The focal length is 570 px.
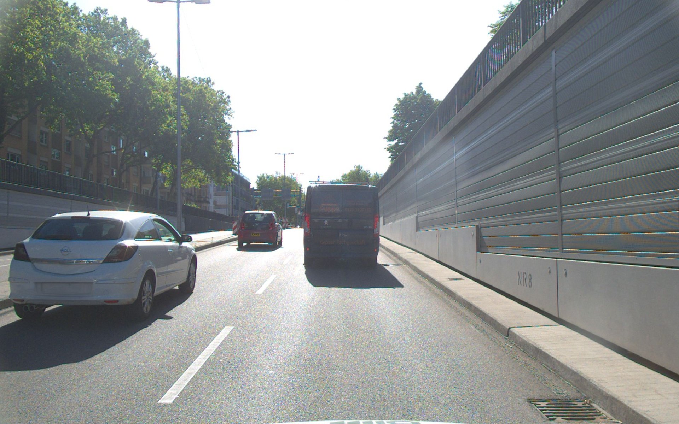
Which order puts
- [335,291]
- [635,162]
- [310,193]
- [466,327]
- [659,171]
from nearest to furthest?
[659,171], [635,162], [466,327], [335,291], [310,193]

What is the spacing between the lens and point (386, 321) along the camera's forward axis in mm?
7998

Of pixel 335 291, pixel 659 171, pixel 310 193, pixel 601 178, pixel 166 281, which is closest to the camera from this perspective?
pixel 659 171

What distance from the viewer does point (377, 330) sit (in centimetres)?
740

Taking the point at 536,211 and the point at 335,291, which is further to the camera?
the point at 335,291

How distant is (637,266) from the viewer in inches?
211

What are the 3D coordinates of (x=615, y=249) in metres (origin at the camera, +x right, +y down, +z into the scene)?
(2.75, 0.40, 5.80)

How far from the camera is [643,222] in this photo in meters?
5.34

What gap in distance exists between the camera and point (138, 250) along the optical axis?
7.29 m

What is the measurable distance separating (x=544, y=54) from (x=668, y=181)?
10.5 feet

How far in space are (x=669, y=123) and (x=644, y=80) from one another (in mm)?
578

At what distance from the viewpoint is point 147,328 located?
24.3ft

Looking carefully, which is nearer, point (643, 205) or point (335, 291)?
point (643, 205)

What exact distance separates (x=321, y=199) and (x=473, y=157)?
442 cm

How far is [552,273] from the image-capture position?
7398 mm

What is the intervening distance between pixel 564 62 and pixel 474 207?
4871 mm

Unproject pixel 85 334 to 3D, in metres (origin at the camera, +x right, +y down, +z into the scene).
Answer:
(-3.04, 1.40, 6.68)

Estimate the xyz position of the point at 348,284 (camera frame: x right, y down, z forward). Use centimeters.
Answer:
(6, 152, 1191)

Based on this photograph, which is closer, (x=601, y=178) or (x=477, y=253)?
(x=601, y=178)

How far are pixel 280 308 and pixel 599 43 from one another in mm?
5739

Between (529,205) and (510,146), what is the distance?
4.03 ft

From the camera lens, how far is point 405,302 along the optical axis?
31.9 ft

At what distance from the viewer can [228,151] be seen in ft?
258
